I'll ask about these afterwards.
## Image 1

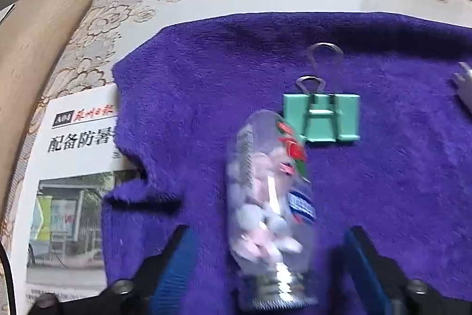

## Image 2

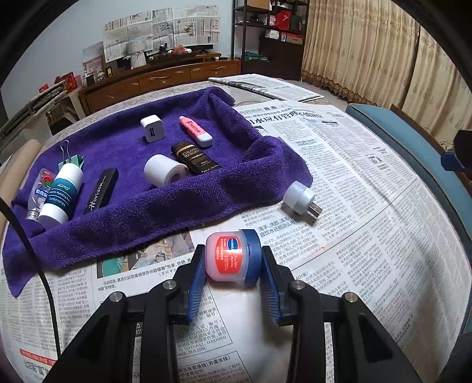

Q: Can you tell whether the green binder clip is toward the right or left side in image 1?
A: Right
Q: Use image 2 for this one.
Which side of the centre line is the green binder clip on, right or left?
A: Left
